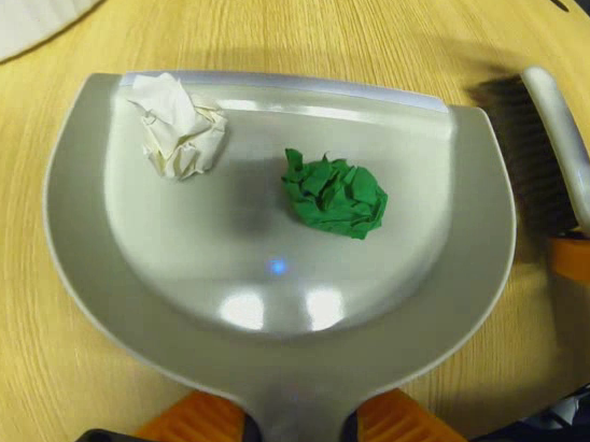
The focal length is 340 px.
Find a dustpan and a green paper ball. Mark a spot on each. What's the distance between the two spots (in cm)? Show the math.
Dustpan: at (276, 262), depth ≈ 15.1 cm
Green paper ball: at (336, 195), depth ≈ 14.8 cm
Offset in the image plane ≈ 4.3 cm
Depth offset = 15.1 − 14.8 = 0.3 cm
Distance = √(offset in the image plane² + depth offset²) = √(4.3² + 0.3²) = 4.3 cm
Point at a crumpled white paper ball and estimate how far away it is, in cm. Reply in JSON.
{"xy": [177, 134], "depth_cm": 14.2}
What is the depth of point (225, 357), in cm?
11.9
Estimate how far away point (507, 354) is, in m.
0.186
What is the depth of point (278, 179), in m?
0.158
